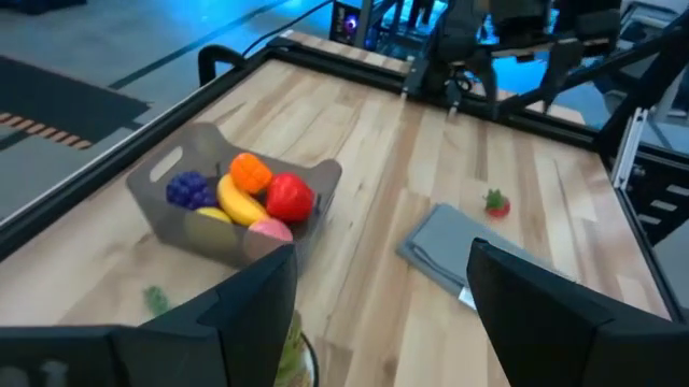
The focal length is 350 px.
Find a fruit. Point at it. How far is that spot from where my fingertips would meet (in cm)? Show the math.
Where the fingertips would meet: at (380, 257), depth ≈ 11.0 cm
Fruit: at (250, 172), depth ≈ 41.6 cm
Ahead = object depth − fingertip depth = 41.6 − 11.0 = 30.6 cm
Right of the fingertips ≈ -12.7 cm
Down from the fingertips ≈ -4.8 cm
Distance = √(ahead² + right² + down²) = √(30.6² + (-12.7)² + (-4.8)²) = 33.5 cm
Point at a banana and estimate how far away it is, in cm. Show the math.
Pixel: (244, 210)
Edges: (228, 214), (247, 193)
Span in the image = √((247 − 228)² + (214 − 193)²) = 28 px
True span ≈ 3.2 cm
Distance = focal length × true span ÷ span in the image = 350 × 3.2 ÷ 28 = 40.0 cm
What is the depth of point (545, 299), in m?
0.069
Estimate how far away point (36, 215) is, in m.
0.369
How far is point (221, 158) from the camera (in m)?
0.460
